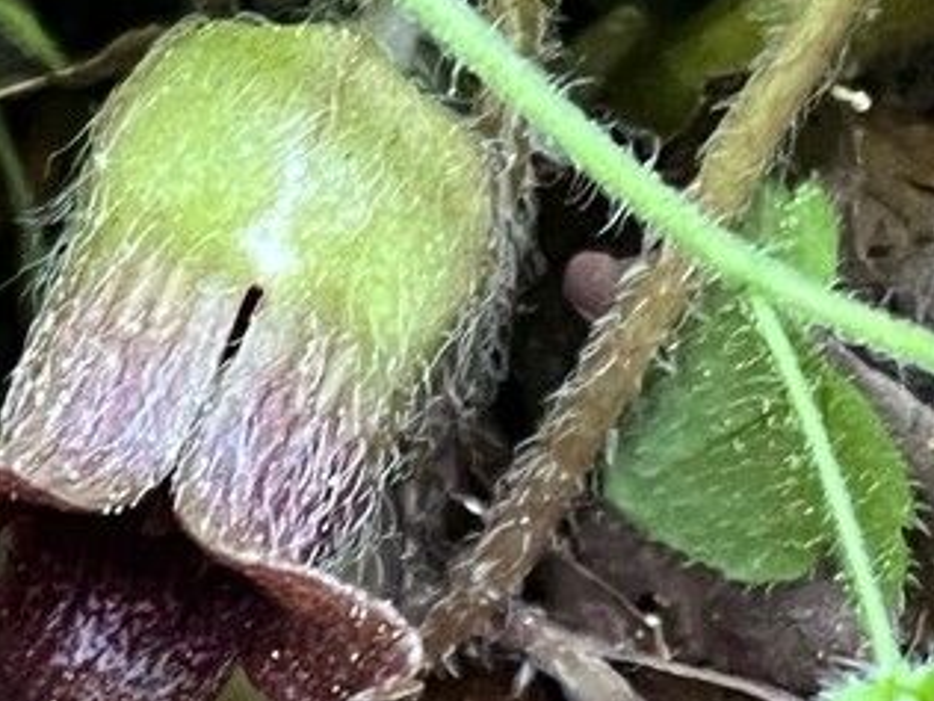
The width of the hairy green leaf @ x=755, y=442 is eight millimetres.
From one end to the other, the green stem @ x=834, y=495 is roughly eleven millimetres.
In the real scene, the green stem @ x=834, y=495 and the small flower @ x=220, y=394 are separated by seventeen millimetres, point to point.
